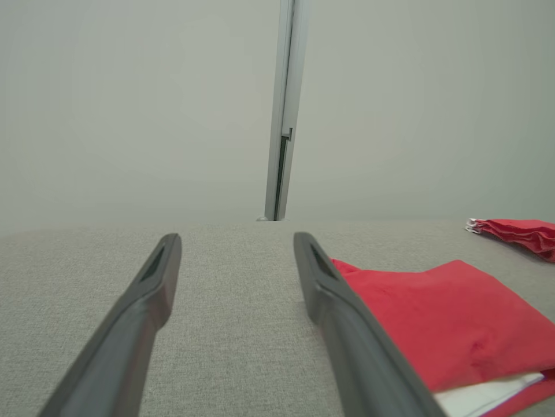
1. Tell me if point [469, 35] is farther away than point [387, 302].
yes
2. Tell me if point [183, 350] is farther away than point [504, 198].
no
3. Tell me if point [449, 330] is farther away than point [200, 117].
no
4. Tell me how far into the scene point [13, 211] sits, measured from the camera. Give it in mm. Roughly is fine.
Roughly 688 mm.
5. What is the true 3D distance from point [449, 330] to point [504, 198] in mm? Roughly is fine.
approx 929 mm
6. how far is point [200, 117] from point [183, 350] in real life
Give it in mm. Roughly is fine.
Around 612 mm.
